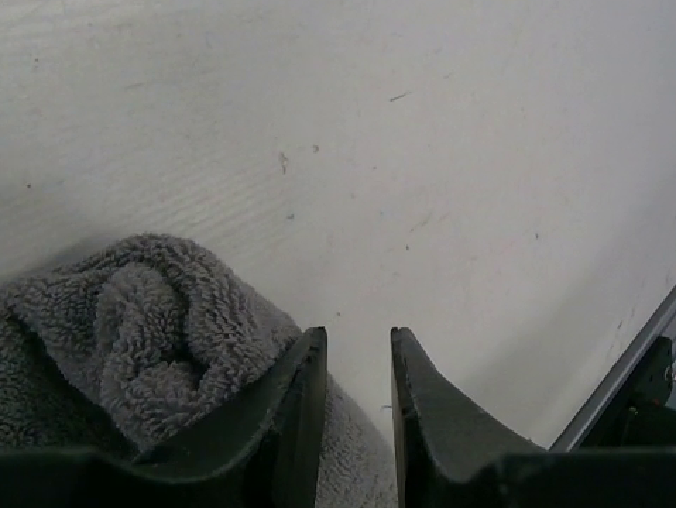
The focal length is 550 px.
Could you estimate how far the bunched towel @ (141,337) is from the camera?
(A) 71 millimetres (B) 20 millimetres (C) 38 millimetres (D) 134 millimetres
D
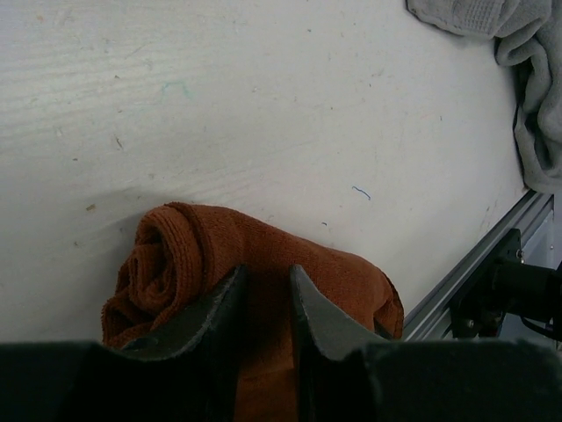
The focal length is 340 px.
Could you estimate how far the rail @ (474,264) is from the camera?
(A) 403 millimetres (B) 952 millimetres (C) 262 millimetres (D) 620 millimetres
A
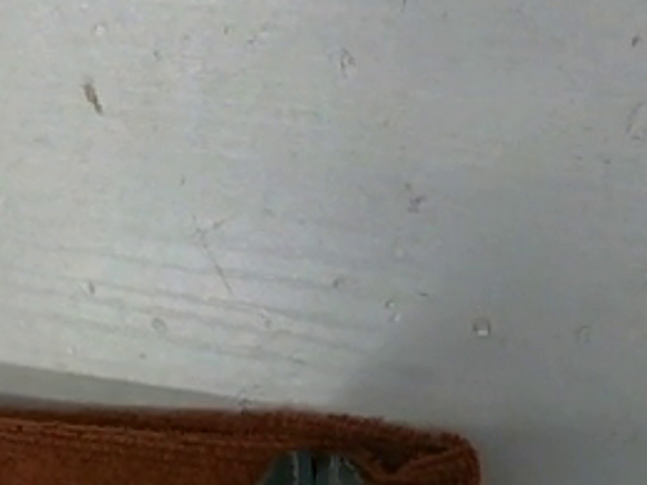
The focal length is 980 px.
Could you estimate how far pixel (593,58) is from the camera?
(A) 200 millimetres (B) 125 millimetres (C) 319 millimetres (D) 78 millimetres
B
